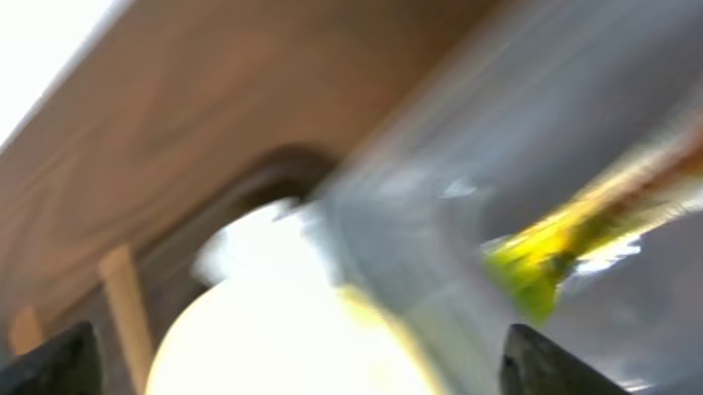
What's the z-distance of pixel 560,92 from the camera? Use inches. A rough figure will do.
9 in

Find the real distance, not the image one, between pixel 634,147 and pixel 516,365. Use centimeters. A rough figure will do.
16 cm

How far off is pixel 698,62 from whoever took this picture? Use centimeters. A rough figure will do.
22 cm

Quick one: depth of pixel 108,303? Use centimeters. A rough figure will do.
35 cm

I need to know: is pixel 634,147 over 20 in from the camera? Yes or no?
no

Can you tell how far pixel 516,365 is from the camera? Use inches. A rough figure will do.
4 in

